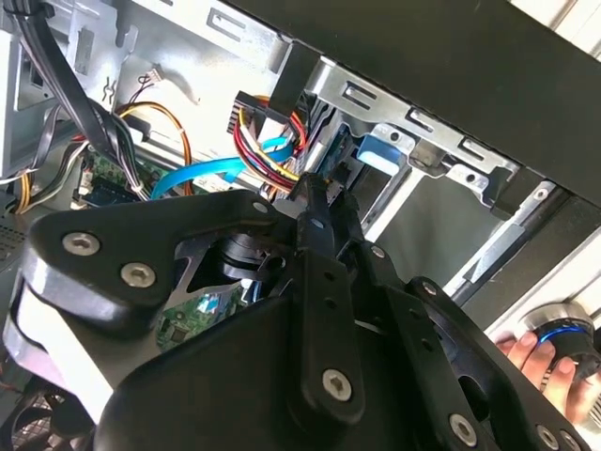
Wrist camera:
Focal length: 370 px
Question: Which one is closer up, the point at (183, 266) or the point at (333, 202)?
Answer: The point at (183, 266)

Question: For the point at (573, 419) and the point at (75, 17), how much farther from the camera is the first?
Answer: Around 18.2 cm

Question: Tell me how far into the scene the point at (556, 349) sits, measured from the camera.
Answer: Around 35.7 cm

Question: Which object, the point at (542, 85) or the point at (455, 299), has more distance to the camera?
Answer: The point at (455, 299)

